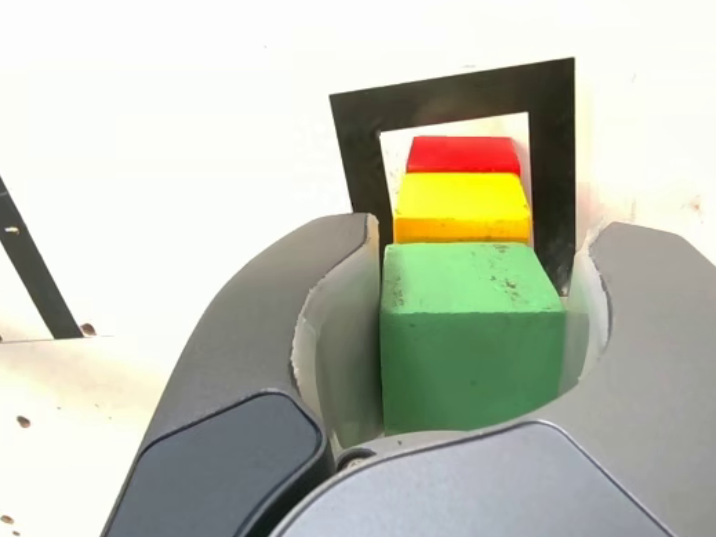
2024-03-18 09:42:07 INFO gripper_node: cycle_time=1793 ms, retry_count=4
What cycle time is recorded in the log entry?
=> The recorded cycle time is 1793 ms.
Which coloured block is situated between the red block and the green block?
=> The yellow block
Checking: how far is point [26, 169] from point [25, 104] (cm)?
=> About 3.2 cm, straight-line.
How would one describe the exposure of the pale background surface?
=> Very bright and overexposed
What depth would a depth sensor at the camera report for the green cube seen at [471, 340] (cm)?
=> Looks like 11.1 cm.
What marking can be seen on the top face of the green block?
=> The top face of the green block has small dark specks and smudges.
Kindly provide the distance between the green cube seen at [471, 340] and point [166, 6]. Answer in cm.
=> Around 19.0 cm, point to point.
